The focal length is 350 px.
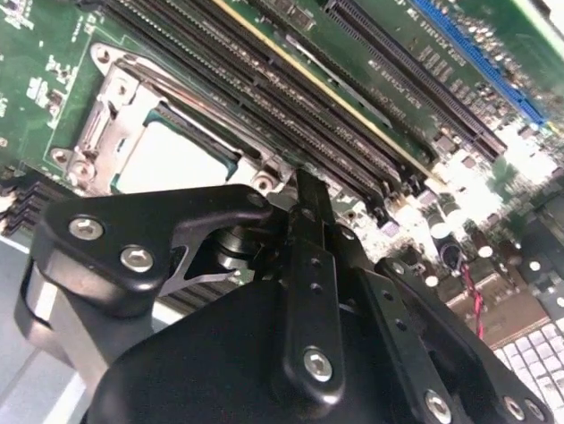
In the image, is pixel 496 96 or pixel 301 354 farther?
pixel 496 96

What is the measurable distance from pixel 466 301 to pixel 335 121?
0.117 meters

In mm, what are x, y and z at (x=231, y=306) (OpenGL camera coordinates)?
(-11, -20, -76)

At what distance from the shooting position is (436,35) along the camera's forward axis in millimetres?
127

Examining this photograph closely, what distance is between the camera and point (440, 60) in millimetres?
132

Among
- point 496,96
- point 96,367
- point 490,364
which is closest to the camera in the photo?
point 96,367

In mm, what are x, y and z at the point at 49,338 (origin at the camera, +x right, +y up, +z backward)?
(-50, -27, -76)

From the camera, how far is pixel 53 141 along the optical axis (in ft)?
0.535

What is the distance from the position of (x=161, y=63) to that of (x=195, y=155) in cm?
3.8

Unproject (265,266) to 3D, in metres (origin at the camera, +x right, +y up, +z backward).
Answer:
(-0.005, -0.017, -0.111)

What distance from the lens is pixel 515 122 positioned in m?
0.143

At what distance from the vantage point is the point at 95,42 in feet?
0.448

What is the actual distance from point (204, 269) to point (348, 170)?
84mm

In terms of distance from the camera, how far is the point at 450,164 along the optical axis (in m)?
0.155

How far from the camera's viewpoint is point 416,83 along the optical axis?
0.129 metres

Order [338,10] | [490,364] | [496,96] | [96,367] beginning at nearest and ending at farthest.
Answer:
[96,367] → [490,364] → [338,10] → [496,96]

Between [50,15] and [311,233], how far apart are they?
129 millimetres

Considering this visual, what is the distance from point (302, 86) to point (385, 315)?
3.66 inches

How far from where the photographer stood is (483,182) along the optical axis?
0.521 feet

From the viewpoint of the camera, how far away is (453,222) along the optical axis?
16.2 centimetres

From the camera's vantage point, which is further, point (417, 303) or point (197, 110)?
point (197, 110)

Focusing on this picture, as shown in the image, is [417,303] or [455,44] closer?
[417,303]

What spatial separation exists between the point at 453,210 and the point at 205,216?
11.9 centimetres
